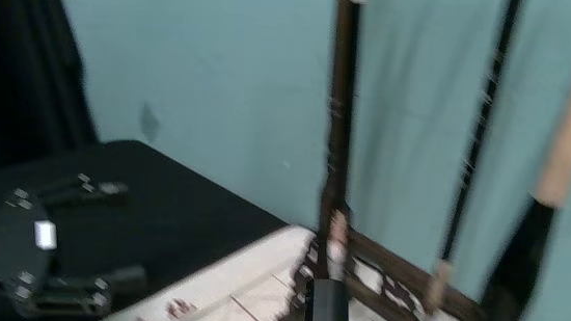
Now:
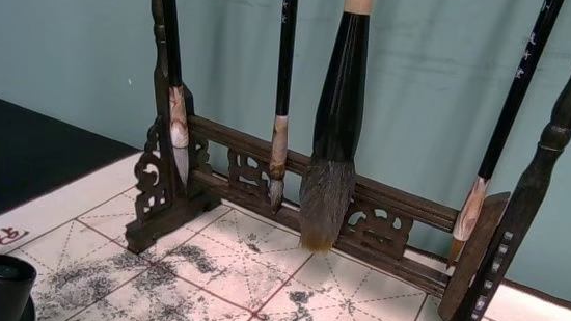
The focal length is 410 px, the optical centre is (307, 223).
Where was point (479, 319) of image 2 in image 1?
out of view
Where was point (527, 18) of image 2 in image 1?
out of view
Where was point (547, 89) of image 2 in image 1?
out of view
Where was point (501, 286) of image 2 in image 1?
out of view
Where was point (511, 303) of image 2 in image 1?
out of view
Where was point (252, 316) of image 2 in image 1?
out of view
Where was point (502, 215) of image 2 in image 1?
out of view
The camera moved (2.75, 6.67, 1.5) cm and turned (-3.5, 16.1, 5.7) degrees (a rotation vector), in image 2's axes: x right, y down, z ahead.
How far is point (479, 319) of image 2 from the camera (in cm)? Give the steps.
Match in image 1: out of view, so can't triangulate
Depth by eye: about 22.7 cm
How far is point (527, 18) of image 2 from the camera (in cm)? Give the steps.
Match in image 1: out of view, so can't triangulate
Depth by eye: about 27.1 cm
